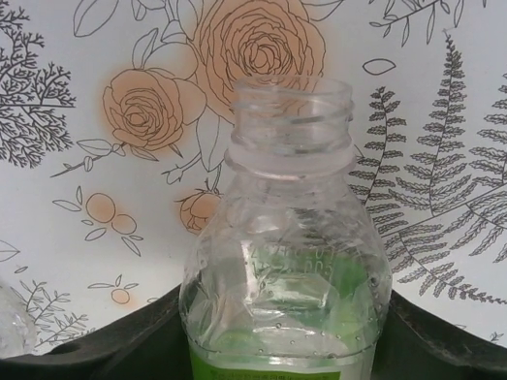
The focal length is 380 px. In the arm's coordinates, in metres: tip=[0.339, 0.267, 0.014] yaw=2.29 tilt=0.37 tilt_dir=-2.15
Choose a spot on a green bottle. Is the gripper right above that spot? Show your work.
Green bottle: pixel (293, 194)
Spot straight below the gripper: (284, 280)
Error right in the picture ≈ 0.004 m
Error up in the picture ≈ 0.043 m
Picture right, in the arm's axes = (cos(yaw), sin(yaw)) = (cos(2.29), sin(2.29)) = (-0.659, 0.752)
Picture up, in the arm's axes = (-sin(yaw), cos(yaw)) = (-0.752, -0.659)
Move = error right × picture right + error up × picture up = 0.004 × (-0.659, 0.752) + 0.043 × (-0.752, -0.659) = (-0.035, -0.025) m
New position = tip + move = (0.339, 0.267) + (-0.035, -0.025) = (0.304, 0.242) m
Distance to move = √((-0.035)² + (-0.025)²) = 0.043 m
Lined up (within 0.02 m)? 0.043 ≥ 0.02, so no
